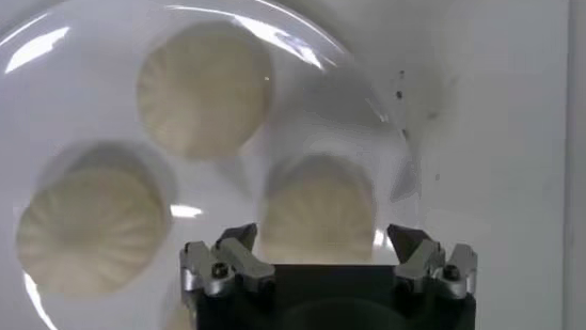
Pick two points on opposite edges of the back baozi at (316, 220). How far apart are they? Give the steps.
Real size ~ 8.3 cm
Opposite edges: (263, 220), (374, 220)
Size in the image = 374 - 263 = 111 px
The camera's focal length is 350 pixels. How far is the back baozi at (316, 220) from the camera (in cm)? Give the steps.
Depth = focal length * real size / size in the image = 350 * 8.3 / 111 = 26.2 cm
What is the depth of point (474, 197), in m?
0.278
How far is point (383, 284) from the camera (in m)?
0.151
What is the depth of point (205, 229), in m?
0.244
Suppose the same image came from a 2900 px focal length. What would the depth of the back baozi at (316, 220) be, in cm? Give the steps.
Depth = focal length * real size / size in the image = 2900 * 8.3 / 111 = 216.8 cm
